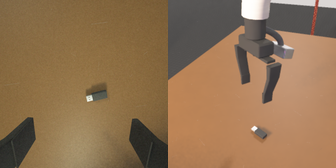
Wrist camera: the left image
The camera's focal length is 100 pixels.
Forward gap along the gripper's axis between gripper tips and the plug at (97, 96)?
Around 4.0 in to go.
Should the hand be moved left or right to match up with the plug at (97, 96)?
That's right.
